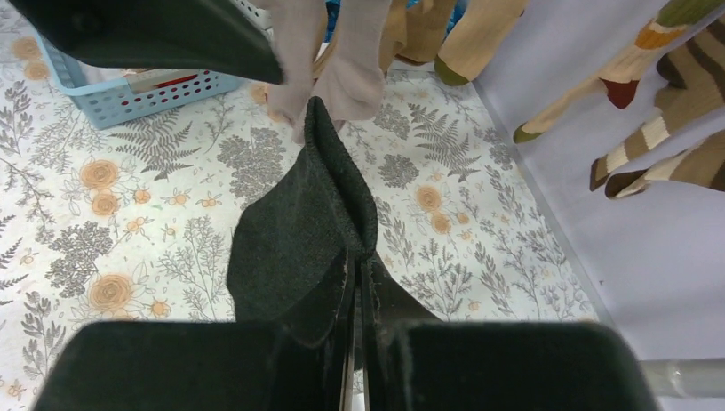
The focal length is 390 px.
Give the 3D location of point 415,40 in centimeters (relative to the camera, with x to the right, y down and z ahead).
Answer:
(7.9, -24.4, 57.0)

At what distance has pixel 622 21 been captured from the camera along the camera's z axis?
46.9 centimetres

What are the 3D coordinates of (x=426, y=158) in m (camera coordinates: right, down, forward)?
(0.100, -0.072, 0.596)

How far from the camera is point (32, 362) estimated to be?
37.1cm

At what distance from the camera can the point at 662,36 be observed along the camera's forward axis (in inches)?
14.66

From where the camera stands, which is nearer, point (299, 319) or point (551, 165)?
point (299, 319)

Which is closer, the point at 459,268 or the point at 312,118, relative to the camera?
the point at 312,118

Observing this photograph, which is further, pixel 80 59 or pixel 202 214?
pixel 202 214

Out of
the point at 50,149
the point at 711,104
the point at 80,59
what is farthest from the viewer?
the point at 50,149

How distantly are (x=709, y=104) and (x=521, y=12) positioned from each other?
0.236 metres

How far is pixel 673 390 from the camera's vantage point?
248 mm

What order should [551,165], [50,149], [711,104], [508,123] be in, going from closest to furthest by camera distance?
1. [711,104]
2. [50,149]
3. [551,165]
4. [508,123]

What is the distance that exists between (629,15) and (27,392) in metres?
0.766

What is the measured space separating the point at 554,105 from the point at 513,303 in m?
0.272

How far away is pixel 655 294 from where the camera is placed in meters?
0.506

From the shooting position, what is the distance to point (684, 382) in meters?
0.241

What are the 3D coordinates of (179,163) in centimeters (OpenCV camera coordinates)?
(-23.5, -5.4, 49.3)

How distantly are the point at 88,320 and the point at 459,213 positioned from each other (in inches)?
18.80

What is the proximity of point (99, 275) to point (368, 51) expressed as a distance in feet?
1.257

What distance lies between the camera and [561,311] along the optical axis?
544 mm

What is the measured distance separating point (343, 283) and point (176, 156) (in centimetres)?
46.6

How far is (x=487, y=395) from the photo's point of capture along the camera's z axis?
0.031 meters

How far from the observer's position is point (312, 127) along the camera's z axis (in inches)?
6.00
